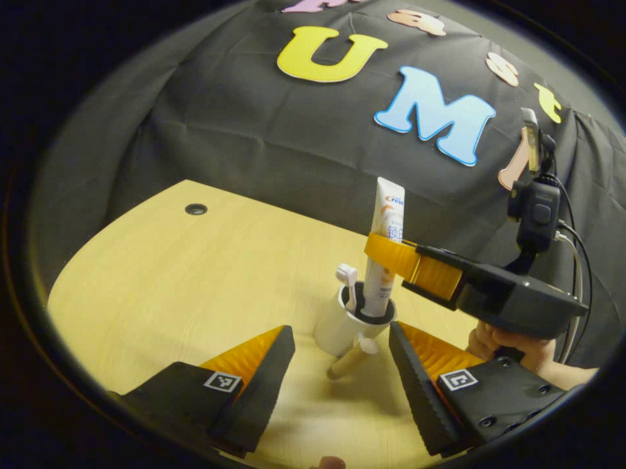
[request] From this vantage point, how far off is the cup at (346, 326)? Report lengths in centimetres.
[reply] 21.4 centimetres
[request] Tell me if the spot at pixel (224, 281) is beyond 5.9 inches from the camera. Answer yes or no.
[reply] yes
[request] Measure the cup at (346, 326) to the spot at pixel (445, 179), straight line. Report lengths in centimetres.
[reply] 65.2 centimetres
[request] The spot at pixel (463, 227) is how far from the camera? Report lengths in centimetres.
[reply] 67.0 centimetres
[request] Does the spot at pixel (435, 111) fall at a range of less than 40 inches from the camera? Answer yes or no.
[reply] yes
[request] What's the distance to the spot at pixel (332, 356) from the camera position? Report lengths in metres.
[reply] 0.246 metres
